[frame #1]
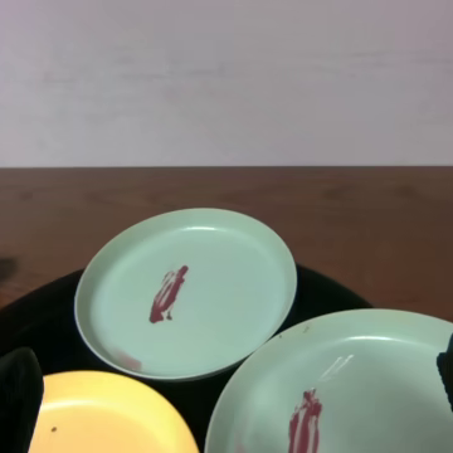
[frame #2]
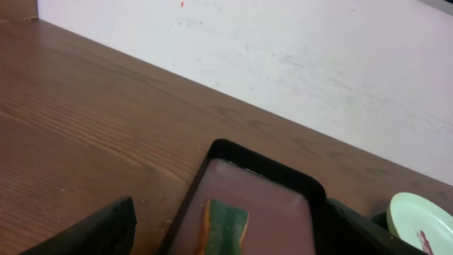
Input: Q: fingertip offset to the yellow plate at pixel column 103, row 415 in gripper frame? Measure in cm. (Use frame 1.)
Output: The gripper-frame move from the fingertips to the yellow plate at pixel column 103, row 415 is 8 centimeters to the left, 15 centimeters down and 12 centimeters forward.
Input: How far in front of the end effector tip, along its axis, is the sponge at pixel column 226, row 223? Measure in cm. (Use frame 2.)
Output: For the fingertips to be even with the sponge at pixel column 226, row 223, the arm must advance 11 centimeters.
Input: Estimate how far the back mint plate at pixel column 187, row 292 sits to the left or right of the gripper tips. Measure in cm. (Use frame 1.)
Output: With respect to the gripper tips, the lateral displacement of the back mint plate at pixel column 187, row 292 is 4 centimeters to the left.
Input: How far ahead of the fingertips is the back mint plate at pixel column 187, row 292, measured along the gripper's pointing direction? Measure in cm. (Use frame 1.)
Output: The along-axis distance from the fingertips to the back mint plate at pixel column 187, row 292 works out to 22 centimeters.
